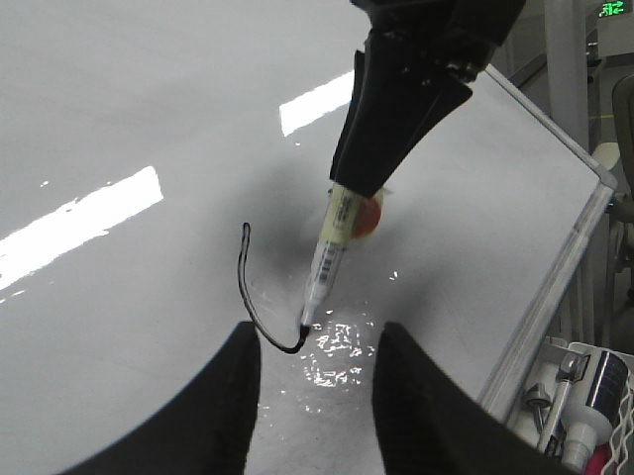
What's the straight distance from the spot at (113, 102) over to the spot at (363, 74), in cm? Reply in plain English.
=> The straight-line distance between the spot at (113, 102) and the spot at (363, 74) is 15.7 cm.
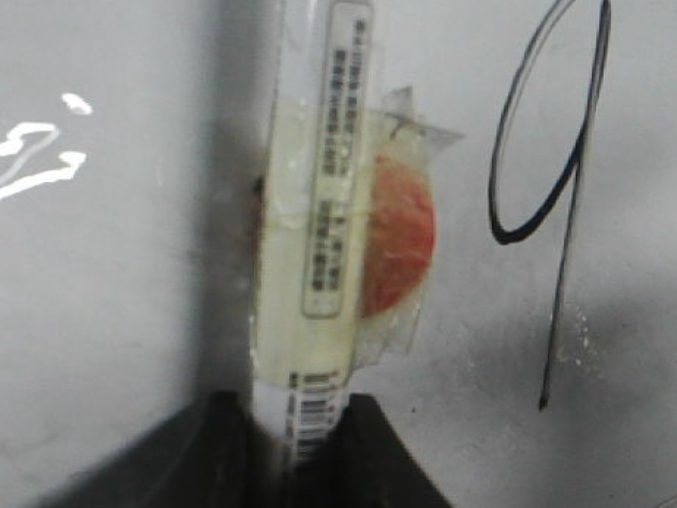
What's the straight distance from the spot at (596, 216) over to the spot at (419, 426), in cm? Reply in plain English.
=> The straight-line distance between the spot at (596, 216) and the spot at (419, 426) is 7.6 cm.
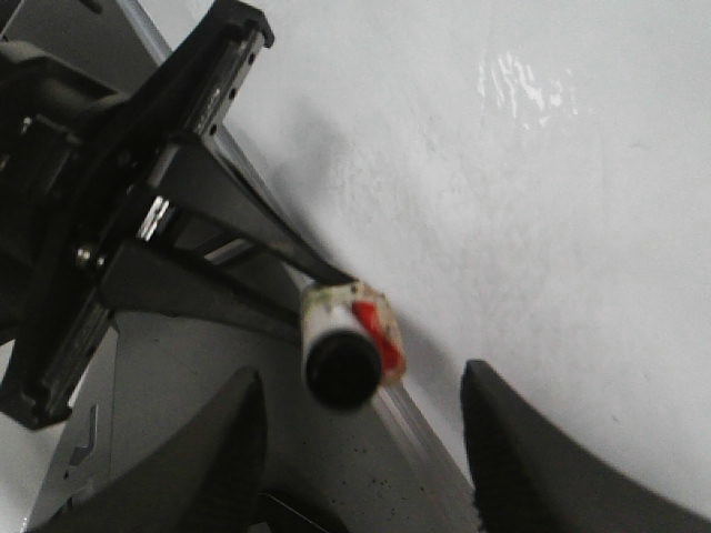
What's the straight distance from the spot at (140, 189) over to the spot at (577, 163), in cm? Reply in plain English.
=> The straight-line distance between the spot at (140, 189) and the spot at (577, 163) is 14.8 cm.
